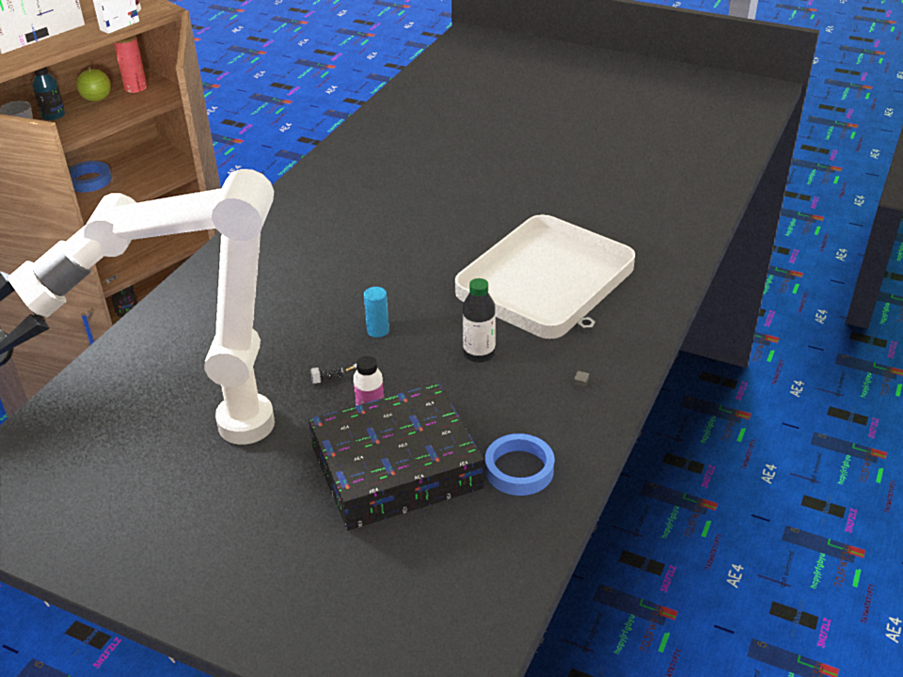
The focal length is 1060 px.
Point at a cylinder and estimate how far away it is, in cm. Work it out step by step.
Pixel: (376, 311)
Endpoints: (374, 287), (378, 336)
Size in pixels = √((378 − 374)² + (336 − 287)²) = 49 px
Physical size ≈ 8.5 cm
Depth = focal length × physical size ÷ size in pixels = 1060 × 8.5 ÷ 49 = 183.9 cm
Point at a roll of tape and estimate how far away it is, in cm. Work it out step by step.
Pixel: (519, 483)
Endpoints: (485, 464), (553, 464)
Size in pixels = 553 − 485 = 68 px
Physical size ≈ 9.6 cm
Depth = focal length × physical size ÷ size in pixels = 1060 × 9.6 ÷ 68 = 149.6 cm
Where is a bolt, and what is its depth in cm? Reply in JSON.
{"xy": [324, 375], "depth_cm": 166.9}
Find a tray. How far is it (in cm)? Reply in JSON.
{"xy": [548, 275], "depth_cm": 188.6}
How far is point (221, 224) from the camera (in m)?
1.331
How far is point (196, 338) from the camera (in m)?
1.771
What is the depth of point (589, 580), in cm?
243.9
